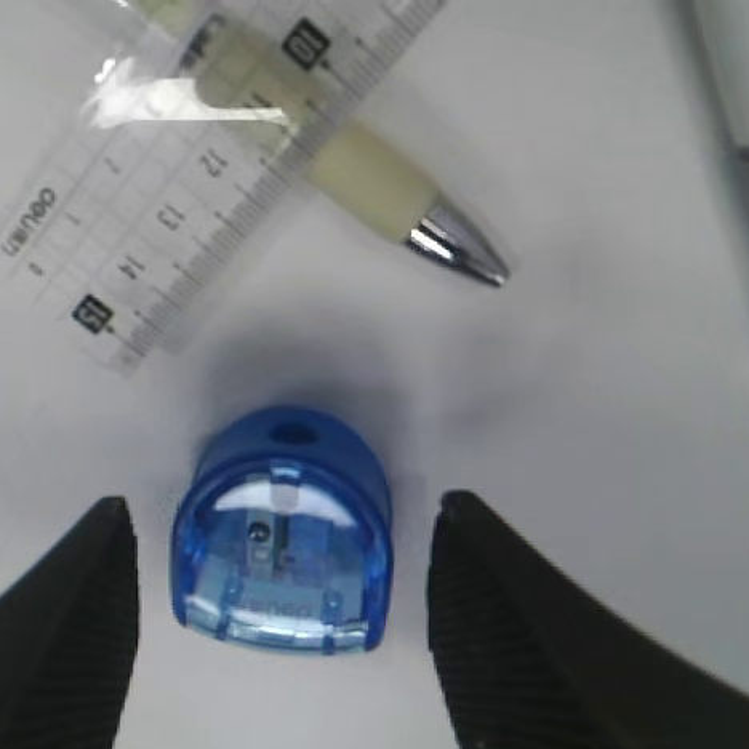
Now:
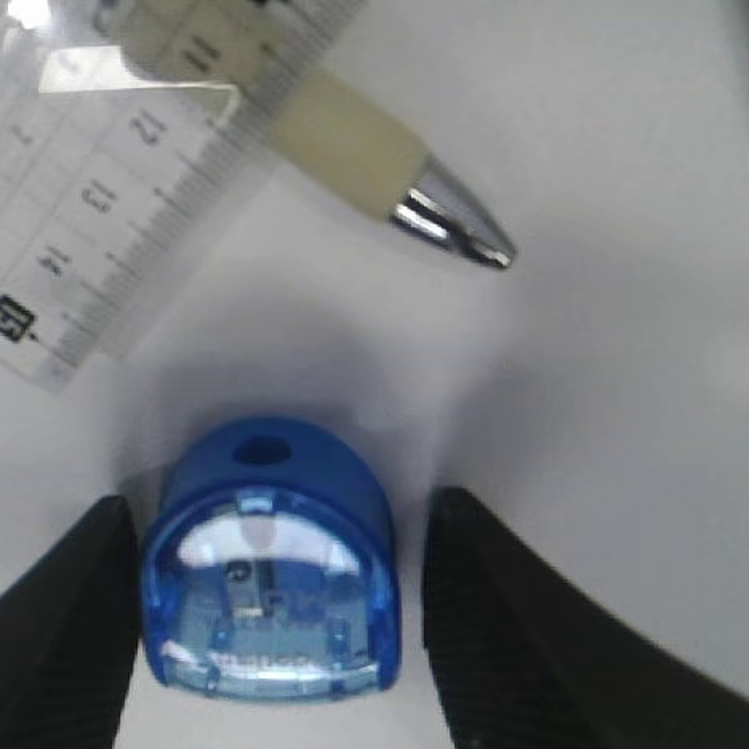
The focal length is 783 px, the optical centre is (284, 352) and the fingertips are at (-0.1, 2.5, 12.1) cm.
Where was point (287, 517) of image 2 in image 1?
[309, 488]
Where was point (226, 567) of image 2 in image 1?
[249, 527]
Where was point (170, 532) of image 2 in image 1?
[213, 489]
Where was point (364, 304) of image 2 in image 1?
[382, 314]
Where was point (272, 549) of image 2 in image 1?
[294, 512]
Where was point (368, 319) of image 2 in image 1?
[385, 325]
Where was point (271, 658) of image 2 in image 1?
[278, 608]
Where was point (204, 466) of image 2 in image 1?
[244, 441]
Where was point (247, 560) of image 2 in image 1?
[267, 524]
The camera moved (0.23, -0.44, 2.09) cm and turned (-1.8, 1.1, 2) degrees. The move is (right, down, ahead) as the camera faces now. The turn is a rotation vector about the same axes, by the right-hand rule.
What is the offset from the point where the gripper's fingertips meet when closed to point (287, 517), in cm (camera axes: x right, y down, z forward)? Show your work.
In image 1: (309, 488)
Lens distortion: small
With the camera's turn undone = (309, 488) rotated by (1.8, -1.1, -2) degrees = (298, 462)
Disparity in y = 462 − 517 = -55 px
Pixels from centre = 462 − 352 = 110 px
Depth = (focal length × move down − pixels from centre × move ahead) ÷ disparity = (783 × (-0.44) − 110 × 2.09) ÷ (-55) = (-344.52 − 229.9) ÷ (-55) = -574.42 ÷ (-55) = 10.4 cm
Right of the camera = (x − centre x) × depth ÷ focal length = (287 − 284) × 10.4 ÷ 783 = 0.0 cm
Down from the camera = (y − centre y) × depth ÷ focal length = (517 − 352) × 10.4 ÷ 783 = 2.2 cm
From the fingertips = (right, down, depth) − fingertips = (0.0, 2.2, 10.4) − (-0.1, 2.5, 12.1) = (0.1, -0.3, -1.7) cm
Is that point where the fingertips would close? yes
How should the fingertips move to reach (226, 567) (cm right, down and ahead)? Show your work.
In image 1: (249, 527)
Lens distortion: small
With the camera's turn undone = (249, 527) rotated by (1.8, -1.1, -2) degrees = (240, 503)
Disparity in y = 503 − 567 = -64 px
Pixels from centre = 503 − 352 = 151 px
Depth = (focal length × move down − pixels from centre × move ahead) ÷ disparity = (783 × (-0.44) − 151 × 2.09) ÷ (-64) = (-344.52 − 315.59) ÷ (-64) = -660.11 ÷ (-64) = 10.3 cm
Right of the camera = (x − centre x) × depth ÷ focal length = (226 − 284) × 10.3 ÷ 783 = -0.8 cm
Down from the camera = (y − centre y) × depth ÷ focal length = (567 − 352) × 10.3 ÷ 783 = 2.8 cm
From the fingertips = (right, down, depth) − fingertips = (-0.8, 2.8, 10.3) − (-0.1, 2.5, 12.1) = (-0.7, 0.3, -1.8) cm
Is that point where the fingertips would close? yes
